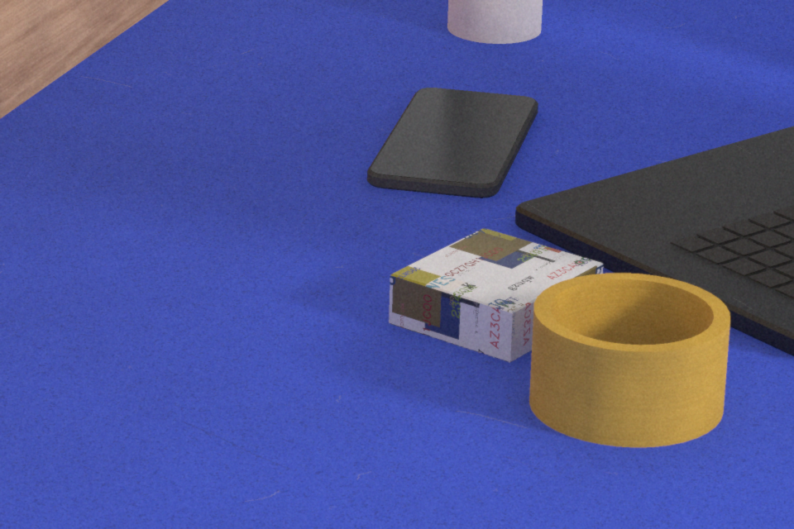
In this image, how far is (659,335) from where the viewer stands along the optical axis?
1448mm

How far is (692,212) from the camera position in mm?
1621

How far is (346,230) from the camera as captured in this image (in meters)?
1.617

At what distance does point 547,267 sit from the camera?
1506mm

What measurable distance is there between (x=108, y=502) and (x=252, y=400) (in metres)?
0.122

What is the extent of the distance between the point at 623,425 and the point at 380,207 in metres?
0.309

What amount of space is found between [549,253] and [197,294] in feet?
0.588

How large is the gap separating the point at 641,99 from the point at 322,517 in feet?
1.904

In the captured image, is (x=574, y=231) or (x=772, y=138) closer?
(x=574, y=231)

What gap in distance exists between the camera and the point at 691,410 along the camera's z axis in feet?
4.544

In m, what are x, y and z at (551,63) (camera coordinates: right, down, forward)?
(0.096, -0.125, 1.880)

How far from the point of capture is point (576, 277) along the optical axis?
1.442m

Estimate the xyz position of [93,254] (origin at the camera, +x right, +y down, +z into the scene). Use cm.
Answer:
(-15.8, -0.5, 157.6)

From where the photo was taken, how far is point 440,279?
1.488 metres

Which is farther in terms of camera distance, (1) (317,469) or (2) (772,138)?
(2) (772,138)

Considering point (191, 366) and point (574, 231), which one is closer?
point (191, 366)

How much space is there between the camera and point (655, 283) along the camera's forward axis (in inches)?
56.67
